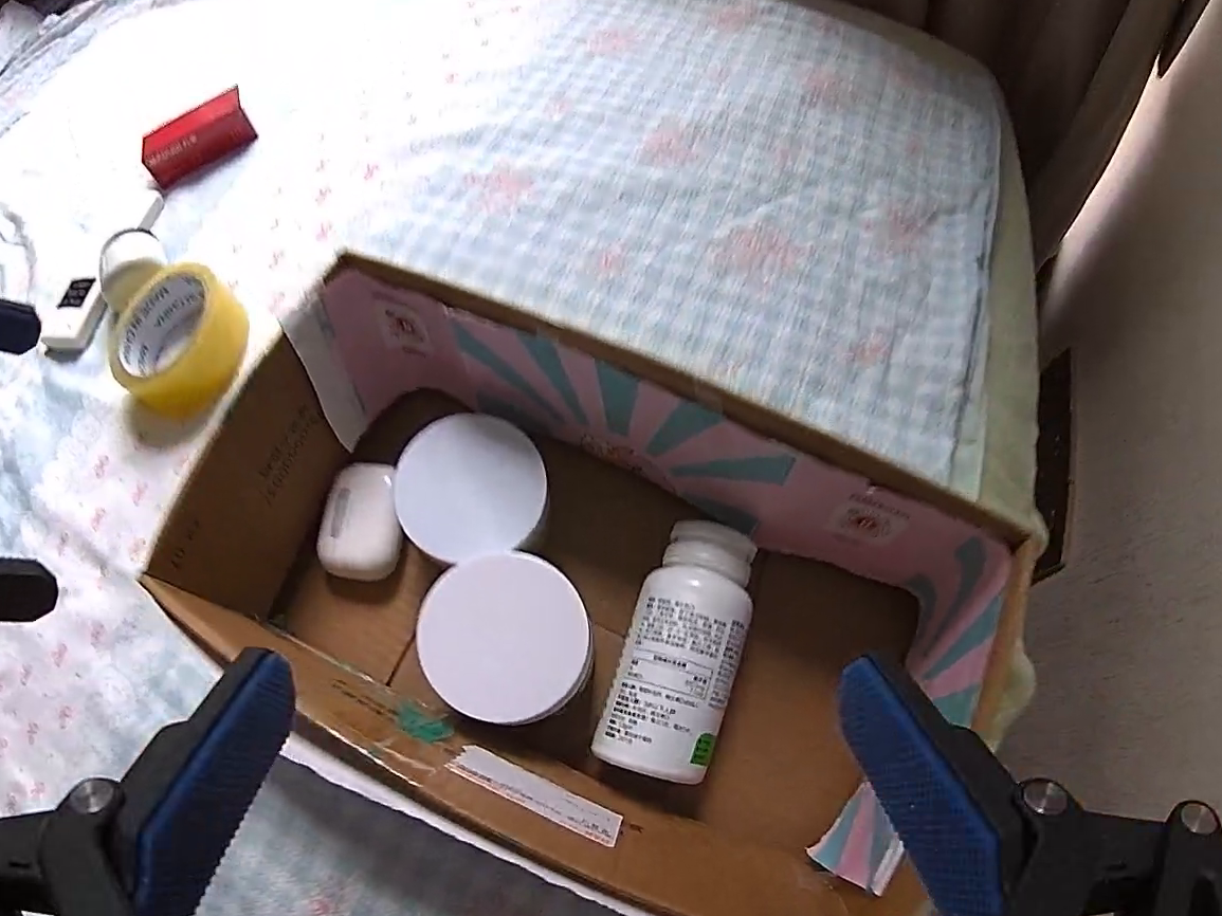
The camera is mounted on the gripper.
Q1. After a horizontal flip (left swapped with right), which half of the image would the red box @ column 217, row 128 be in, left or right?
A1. right

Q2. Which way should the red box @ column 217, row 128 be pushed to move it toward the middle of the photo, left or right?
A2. right

